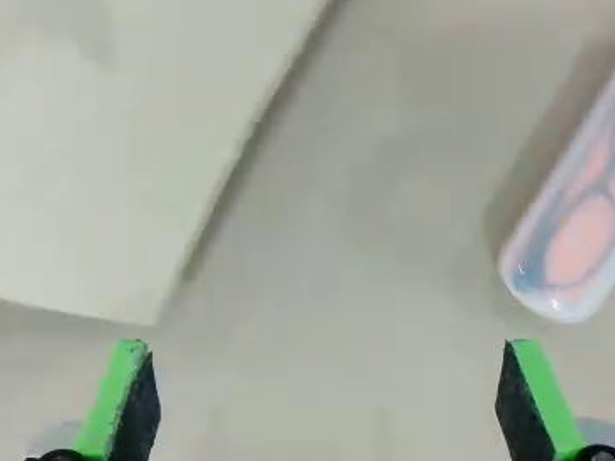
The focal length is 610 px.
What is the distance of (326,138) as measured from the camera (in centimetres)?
30.2

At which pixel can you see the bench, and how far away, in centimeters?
[336, 224], 31.7 centimeters

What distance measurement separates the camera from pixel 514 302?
32.9 cm

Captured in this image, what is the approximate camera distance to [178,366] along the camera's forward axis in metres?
0.349

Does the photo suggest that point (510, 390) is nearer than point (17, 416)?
Yes

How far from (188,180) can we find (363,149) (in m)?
0.090

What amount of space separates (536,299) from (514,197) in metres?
0.060

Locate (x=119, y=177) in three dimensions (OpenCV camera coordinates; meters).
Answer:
(-0.080, -0.022, 0.251)

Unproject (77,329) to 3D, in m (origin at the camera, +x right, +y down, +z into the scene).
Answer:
(-0.137, 0.059, 0.344)

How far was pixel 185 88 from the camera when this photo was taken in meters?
0.243

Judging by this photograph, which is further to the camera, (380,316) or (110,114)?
(380,316)

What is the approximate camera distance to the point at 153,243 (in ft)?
0.915

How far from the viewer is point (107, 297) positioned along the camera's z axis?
11.17 inches

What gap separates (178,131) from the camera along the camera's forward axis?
252 millimetres

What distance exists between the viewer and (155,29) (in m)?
0.223

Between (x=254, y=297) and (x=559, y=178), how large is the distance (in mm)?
174

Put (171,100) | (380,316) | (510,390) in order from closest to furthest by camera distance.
(510,390) < (171,100) < (380,316)

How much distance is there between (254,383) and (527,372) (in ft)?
0.823
